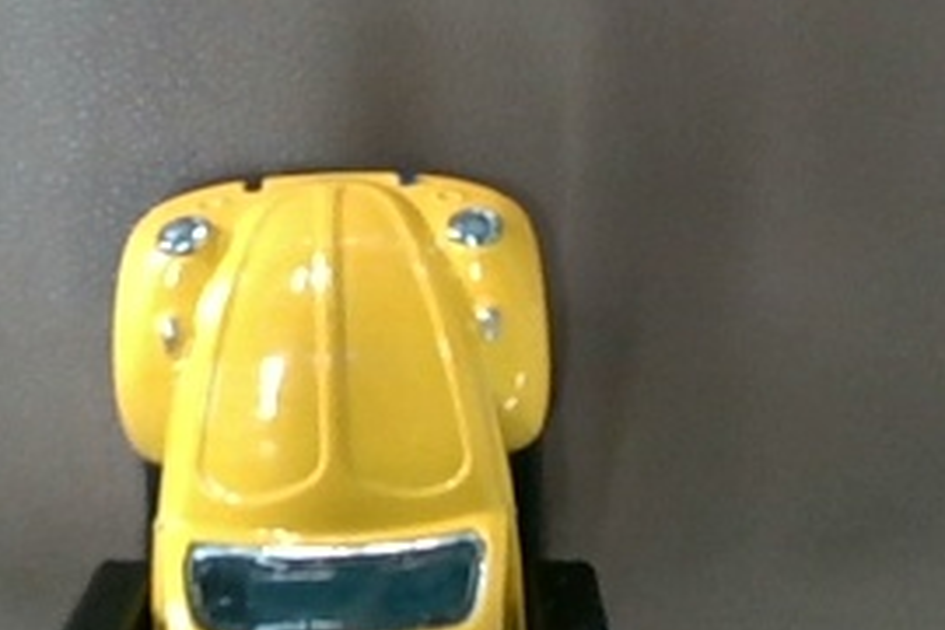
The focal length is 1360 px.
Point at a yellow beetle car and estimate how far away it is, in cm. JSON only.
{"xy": [327, 334], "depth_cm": 13.8}
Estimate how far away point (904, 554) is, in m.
0.171
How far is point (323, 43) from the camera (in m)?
0.161
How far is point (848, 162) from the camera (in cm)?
16.6
